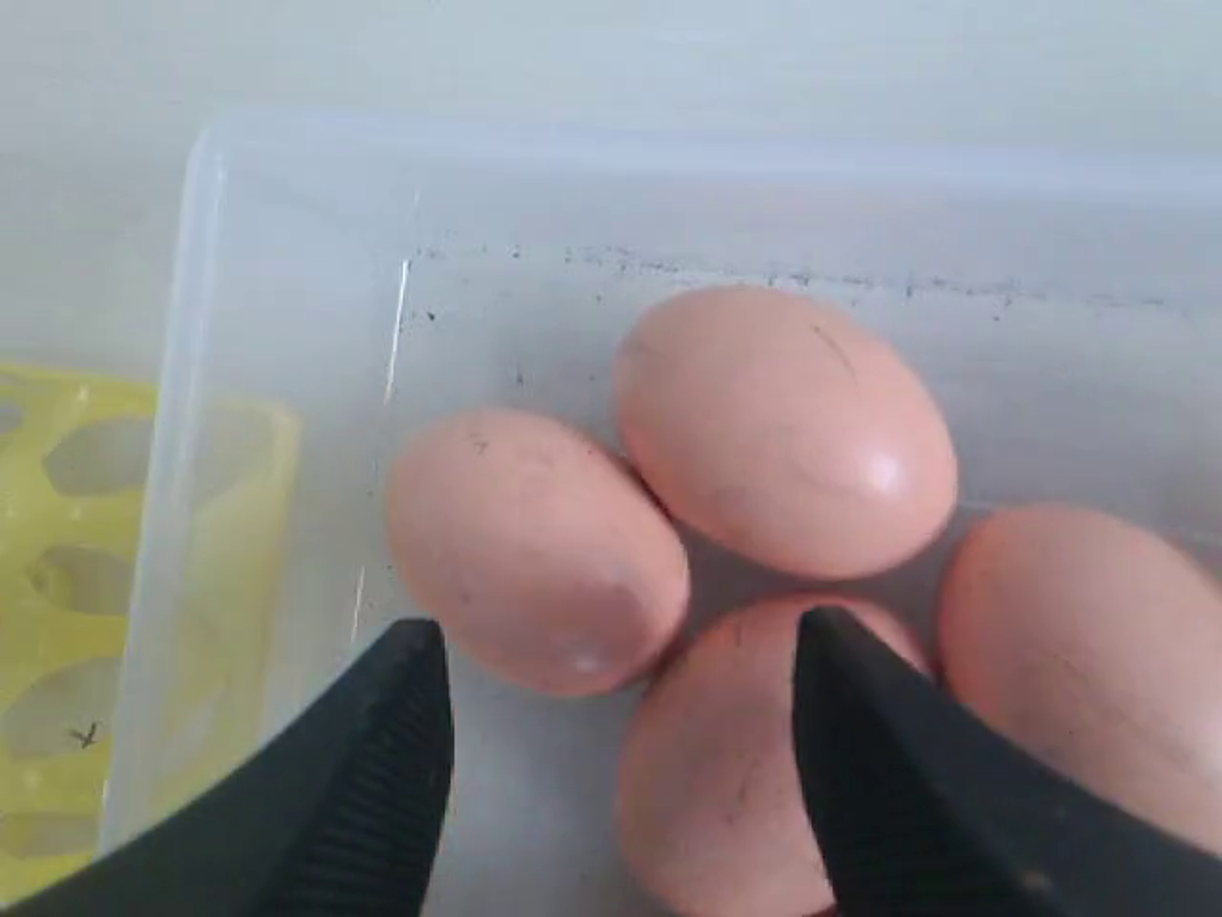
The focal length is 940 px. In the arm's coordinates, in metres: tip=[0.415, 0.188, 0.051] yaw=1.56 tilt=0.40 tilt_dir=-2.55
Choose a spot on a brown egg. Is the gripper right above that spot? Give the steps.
Brown egg: pixel (527, 539)
Where the gripper would land: (658, 626)
Gap right in the image ≈ -0.020 m
Gap up in the image ≈ 0.014 m
Image right, in the arm's axes = (cos(yaw), sin(yaw)) = (cos(1.56), sin(1.56)) = (0.011, 1.000)
Image up, in the arm's axes = (-sin(yaw), cos(yaw)) = (-1.000, 0.011)
Move = gap right × image right + gap up × image up = -0.020 × (0.011, 1.000) + 0.014 × (-1.000, 0.011) = (-0.014, -0.020) m
New position = tip + move = (0.415, 0.188) + (-0.014, -0.020) = (0.401, 0.168) m
Distance to move = √((-0.014)² + (-0.020)²) = 0.024 m
Lined up (within 0.02 m)? 0.024 ≥ 0.02, so no
